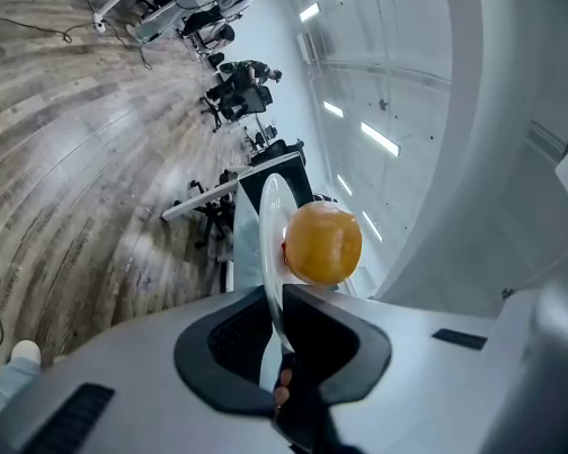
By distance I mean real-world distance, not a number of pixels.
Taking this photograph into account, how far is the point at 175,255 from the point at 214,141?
82.38 inches

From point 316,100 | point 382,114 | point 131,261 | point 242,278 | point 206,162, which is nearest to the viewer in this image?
point 242,278

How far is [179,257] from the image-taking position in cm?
112.7

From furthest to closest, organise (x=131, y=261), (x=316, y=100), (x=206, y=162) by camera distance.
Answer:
(x=316, y=100) → (x=206, y=162) → (x=131, y=261)

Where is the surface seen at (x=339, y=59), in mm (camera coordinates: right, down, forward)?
(1467, -4081, 2932)

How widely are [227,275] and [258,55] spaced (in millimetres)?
5179

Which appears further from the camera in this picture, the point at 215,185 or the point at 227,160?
the point at 227,160

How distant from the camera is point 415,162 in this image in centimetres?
279.6

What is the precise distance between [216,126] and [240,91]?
2.674 ft

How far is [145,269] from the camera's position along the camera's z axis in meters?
0.818

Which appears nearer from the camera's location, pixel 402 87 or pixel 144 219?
pixel 144 219

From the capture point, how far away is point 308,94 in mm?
4112

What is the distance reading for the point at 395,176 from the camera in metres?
3.548

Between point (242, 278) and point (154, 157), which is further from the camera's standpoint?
point (154, 157)

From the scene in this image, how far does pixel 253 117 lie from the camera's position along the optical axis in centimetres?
395.3

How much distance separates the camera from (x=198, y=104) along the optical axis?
6.917 ft

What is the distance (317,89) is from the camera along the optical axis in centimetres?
404.0

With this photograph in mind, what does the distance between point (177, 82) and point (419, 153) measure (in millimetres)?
4215

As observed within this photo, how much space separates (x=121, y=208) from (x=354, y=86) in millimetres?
5046

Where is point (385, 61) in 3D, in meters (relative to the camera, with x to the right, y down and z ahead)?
(1.858, -2.801, 1.903)

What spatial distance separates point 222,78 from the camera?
3.300m

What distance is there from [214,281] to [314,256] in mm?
1555

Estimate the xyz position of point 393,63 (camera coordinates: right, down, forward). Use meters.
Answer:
(1.903, -2.626, 1.792)
